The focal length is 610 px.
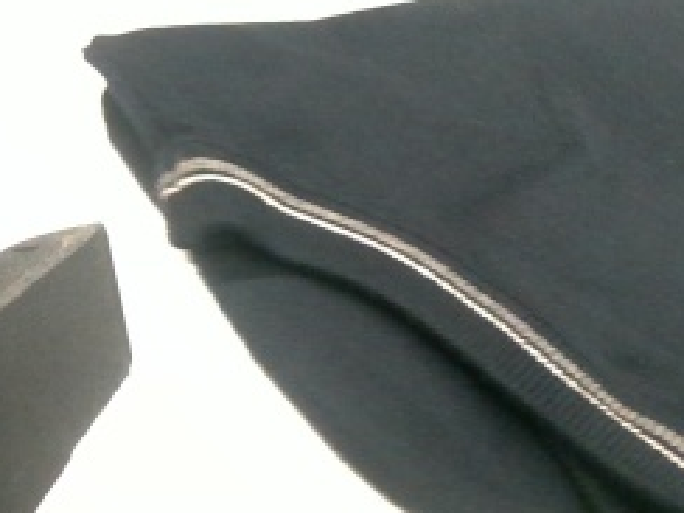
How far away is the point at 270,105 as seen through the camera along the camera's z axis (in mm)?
226

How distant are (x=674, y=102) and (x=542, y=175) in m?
0.101

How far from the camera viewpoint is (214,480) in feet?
0.498

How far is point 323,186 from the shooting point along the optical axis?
0.212 meters

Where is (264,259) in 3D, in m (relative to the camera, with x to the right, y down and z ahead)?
(-0.024, 0.001, 0.195)

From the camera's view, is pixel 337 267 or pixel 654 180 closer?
pixel 337 267

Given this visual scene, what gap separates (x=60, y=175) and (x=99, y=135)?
2.5 centimetres

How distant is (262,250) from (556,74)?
178 mm

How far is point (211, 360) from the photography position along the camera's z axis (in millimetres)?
175

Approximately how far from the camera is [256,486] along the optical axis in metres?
0.151

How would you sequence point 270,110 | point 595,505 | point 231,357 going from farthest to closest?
point 270,110 → point 231,357 → point 595,505

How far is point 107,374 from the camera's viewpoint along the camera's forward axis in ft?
0.282

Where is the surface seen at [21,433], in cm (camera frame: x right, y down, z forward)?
(-3.5, 2.0, 7.0)

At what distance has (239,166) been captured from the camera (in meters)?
0.199

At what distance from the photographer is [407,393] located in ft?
0.541

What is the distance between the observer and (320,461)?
0.156 metres

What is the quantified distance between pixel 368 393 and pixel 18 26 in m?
0.243

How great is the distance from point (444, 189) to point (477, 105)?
61 mm

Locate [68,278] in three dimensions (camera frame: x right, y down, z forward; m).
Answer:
(-0.034, 0.003, 0.079)

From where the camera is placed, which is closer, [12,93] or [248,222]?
[248,222]

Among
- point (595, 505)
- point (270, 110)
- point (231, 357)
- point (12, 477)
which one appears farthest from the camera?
point (270, 110)

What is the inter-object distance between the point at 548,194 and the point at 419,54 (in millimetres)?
100
